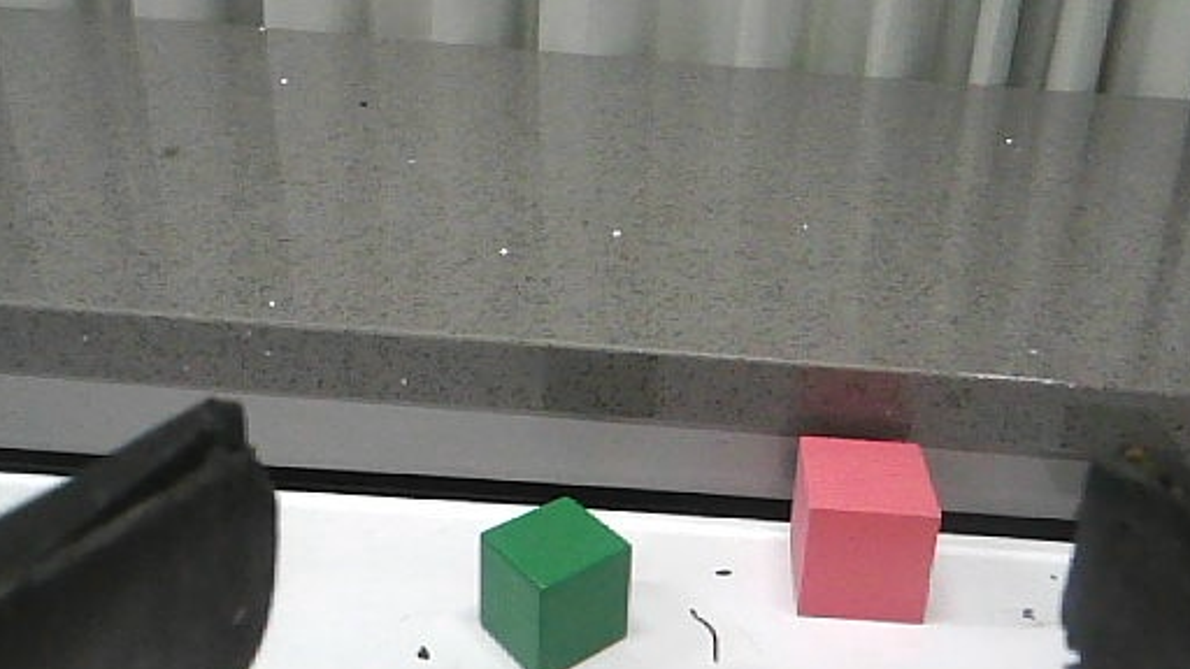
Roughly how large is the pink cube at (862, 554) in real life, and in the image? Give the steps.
Actual size ≈ 8.0 cm
Endpoints: (858, 616), (872, 442)
Size in the image = √((872 - 858)² + (616 - 442)²) = 175 px
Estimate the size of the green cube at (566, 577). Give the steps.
Actual size ≈ 7.5 cm
Endpoints: (482, 624), (627, 544)
Size in the image = √((627 - 482)² + (624 - 544)²) = 166 px
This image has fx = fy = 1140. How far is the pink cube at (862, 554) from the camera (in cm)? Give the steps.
Distance = focal length · actual size / size in the image = 1140 · 8.0 / 175 = 52.1 cm
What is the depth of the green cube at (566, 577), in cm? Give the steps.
Distance = focal length · actual size / size in the image = 1140 · 7.5 / 166 = 51.5 cm
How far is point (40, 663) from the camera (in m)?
0.070
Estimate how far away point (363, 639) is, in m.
0.497
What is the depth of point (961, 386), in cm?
56.4
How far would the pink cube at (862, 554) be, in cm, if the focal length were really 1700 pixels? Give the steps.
Distance = focal length · actual size / size in the image = 1700 · 8.0 / 175 = 77.7 cm
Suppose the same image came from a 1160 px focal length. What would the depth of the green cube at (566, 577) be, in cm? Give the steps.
Distance = focal length · actual size / size in the image = 1160 · 7.5 / 166 = 52.4 cm
